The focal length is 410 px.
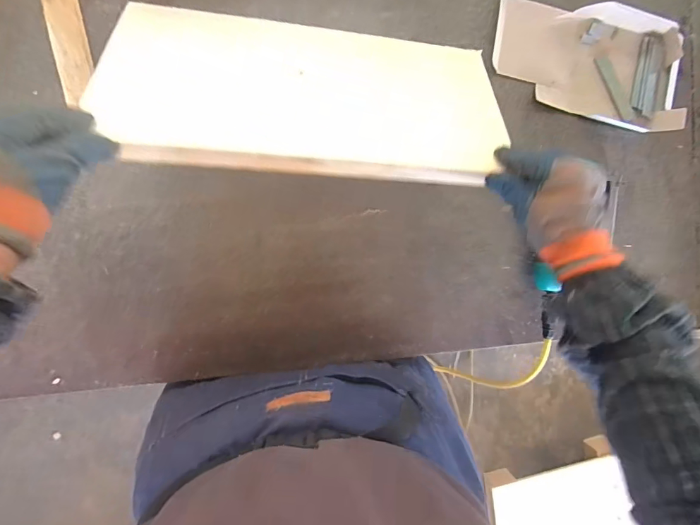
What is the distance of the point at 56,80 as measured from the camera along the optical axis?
53.0 cm

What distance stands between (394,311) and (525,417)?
112.2 cm

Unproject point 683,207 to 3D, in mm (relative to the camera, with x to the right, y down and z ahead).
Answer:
(548, -91, 645)

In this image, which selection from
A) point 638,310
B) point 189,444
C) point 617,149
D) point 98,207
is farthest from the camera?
point 617,149

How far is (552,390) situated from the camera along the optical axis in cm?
140.7

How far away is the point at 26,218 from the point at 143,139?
4.79 inches

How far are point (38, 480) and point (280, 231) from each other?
129.3 cm

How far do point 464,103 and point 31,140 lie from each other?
18.19 inches

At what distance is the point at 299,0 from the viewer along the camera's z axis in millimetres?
572

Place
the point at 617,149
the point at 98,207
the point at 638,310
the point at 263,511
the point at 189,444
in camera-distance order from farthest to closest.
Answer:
the point at 617,149 > the point at 98,207 > the point at 189,444 > the point at 638,310 > the point at 263,511

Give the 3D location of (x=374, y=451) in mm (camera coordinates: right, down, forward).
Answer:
(21, 153, 336)

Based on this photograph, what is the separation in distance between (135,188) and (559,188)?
500 millimetres

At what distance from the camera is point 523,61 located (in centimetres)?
60.4

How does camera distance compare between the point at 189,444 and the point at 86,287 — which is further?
the point at 86,287

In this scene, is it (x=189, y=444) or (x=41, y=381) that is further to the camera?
(x=41, y=381)

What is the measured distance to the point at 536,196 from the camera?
387mm

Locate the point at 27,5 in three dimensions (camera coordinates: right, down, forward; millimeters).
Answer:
(-388, -311, 528)

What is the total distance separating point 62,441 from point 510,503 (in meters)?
1.379

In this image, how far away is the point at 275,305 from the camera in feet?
1.898

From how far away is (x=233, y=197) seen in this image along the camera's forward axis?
55.7 cm

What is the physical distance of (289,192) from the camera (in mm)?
570

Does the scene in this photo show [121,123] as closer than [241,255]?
Yes

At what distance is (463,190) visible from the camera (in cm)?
59.4
